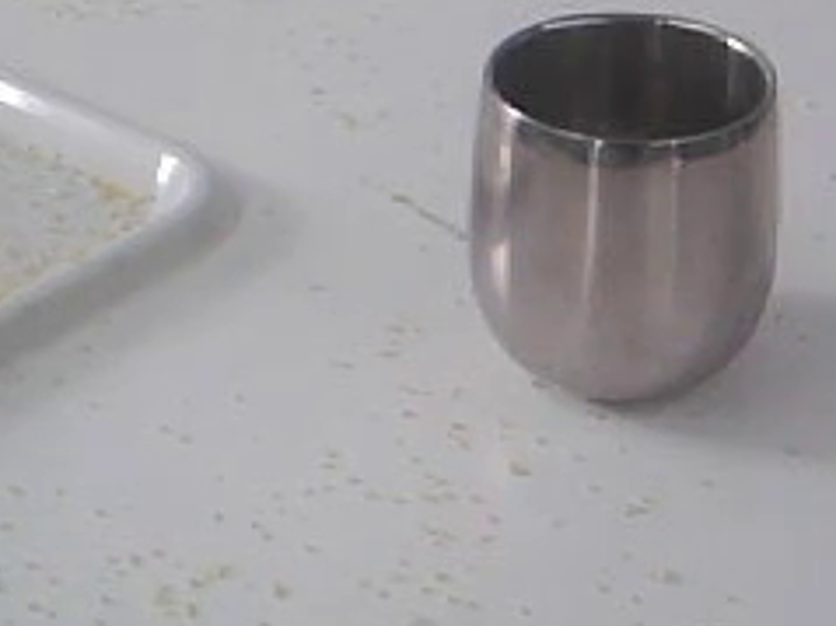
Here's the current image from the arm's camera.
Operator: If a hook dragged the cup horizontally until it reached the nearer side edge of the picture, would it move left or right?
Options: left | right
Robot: right
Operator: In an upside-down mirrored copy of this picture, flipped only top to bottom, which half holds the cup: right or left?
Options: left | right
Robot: right
